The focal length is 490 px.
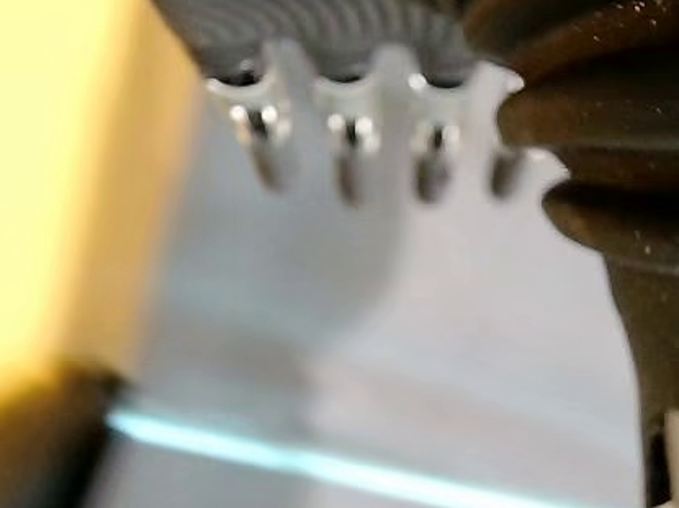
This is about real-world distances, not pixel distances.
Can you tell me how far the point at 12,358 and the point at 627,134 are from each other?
0.294 meters

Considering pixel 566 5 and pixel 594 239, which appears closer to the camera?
pixel 566 5

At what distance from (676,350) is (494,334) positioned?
28.01 inches

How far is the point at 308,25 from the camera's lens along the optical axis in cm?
9.6

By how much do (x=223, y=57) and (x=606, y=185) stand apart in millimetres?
81

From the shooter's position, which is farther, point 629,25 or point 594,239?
point 594,239

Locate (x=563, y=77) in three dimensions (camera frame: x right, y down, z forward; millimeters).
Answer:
(29, -22, 64)

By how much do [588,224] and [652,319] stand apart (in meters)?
0.022

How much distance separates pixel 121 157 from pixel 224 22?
0.260 meters

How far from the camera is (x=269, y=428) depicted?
0.759 meters

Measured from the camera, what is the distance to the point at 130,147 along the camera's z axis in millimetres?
343

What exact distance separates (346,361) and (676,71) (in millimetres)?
735

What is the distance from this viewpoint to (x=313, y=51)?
10.1cm

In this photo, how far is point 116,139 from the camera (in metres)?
0.317

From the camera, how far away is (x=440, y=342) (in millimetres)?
764

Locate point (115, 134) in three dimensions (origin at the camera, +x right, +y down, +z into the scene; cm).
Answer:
(-13.2, -7.0, 31.3)

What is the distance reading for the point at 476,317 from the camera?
2.502 feet

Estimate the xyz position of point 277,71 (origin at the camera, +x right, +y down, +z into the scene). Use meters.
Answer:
(-0.013, -0.039, 0.112)

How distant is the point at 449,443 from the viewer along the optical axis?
0.767 metres

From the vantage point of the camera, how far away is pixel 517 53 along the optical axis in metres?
0.066
